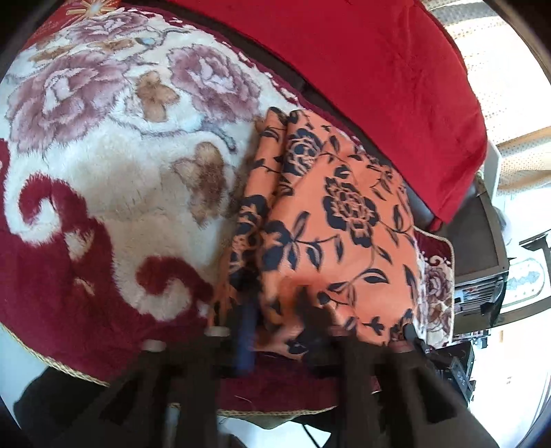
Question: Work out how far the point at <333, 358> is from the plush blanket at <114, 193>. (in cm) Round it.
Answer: Approximately 15 cm

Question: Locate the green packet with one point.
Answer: No green packet visible

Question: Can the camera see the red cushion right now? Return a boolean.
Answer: True

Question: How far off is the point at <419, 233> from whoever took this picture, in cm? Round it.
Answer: Approximately 61 cm

